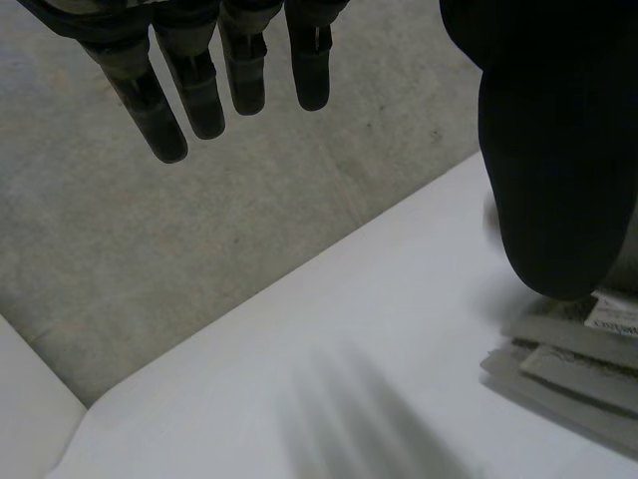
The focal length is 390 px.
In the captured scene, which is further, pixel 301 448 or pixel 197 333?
pixel 197 333

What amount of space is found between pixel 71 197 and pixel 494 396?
0.631 metres

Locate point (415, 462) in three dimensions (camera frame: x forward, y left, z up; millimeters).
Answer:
(238, -58, -135)

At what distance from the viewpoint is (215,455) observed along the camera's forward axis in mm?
342

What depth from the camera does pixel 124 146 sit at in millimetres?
608

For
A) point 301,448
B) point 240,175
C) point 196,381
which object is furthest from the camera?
point 240,175

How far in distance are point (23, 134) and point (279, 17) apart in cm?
43.1

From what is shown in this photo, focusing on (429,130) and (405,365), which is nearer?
(405,365)

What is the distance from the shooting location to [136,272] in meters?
0.644

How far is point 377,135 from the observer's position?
713 millimetres

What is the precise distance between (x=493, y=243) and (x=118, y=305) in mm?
578

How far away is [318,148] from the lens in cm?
68.9

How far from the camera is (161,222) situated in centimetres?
64.2

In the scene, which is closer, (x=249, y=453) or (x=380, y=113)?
(x=249, y=453)

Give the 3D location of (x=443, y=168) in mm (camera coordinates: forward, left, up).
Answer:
(759, -239, 145)

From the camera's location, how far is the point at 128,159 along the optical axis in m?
0.612

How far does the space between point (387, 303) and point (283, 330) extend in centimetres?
14.8

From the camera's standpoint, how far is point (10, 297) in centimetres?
60.1

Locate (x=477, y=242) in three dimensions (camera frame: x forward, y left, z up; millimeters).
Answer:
(437, -176, 0)

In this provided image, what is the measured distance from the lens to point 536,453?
8.13 inches

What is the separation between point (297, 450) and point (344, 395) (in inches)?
2.21

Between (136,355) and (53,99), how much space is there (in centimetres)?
42.4

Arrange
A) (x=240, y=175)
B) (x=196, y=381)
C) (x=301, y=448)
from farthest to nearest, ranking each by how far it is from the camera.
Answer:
(x=240, y=175) > (x=196, y=381) > (x=301, y=448)
